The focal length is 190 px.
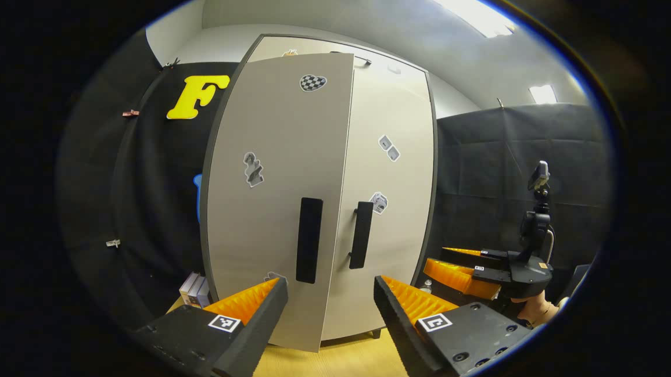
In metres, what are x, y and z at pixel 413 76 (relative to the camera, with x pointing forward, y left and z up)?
(0.501, -0.275, 0.446)

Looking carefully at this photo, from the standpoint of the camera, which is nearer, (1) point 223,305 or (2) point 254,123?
(1) point 223,305

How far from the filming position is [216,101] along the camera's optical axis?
68.9 cm

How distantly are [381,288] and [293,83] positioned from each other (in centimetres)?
38.9

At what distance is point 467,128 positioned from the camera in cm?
111.0

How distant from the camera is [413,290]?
106mm

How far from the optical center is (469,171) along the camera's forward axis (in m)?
1.21

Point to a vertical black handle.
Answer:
[361, 234]

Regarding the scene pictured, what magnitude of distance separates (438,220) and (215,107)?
1730mm

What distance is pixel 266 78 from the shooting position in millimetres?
307

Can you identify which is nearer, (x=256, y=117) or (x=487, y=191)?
(x=256, y=117)

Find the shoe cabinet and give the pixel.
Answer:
(331,190)

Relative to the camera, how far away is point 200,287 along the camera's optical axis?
1.273 ft

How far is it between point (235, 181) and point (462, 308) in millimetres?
360

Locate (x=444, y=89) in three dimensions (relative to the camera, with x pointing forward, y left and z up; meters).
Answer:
(1.686, -1.349, 1.396)

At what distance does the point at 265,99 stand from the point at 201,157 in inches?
23.56

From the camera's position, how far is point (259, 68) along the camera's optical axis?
0.31 metres

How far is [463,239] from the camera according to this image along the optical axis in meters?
1.24

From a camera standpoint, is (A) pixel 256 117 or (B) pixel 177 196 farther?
(B) pixel 177 196
